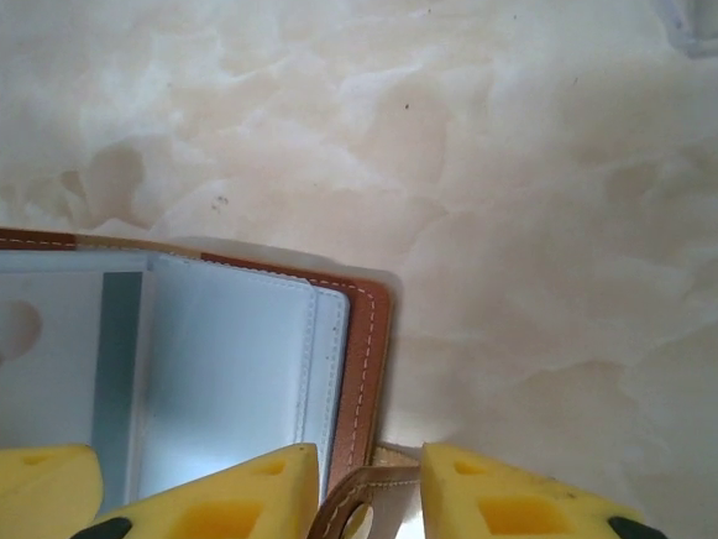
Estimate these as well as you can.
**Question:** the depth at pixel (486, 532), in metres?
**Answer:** Its depth is about 0.060 metres.

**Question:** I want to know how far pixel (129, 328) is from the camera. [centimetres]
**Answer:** I'd estimate 14.5 centimetres.

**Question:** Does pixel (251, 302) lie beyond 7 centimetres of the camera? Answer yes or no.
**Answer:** Yes

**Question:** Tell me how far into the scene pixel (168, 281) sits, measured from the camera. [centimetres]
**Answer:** Roughly 14.7 centimetres.

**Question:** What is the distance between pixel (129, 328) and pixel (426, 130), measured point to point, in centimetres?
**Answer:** It's about 10.3 centimetres.

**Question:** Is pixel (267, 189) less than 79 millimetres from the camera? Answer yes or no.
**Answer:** No

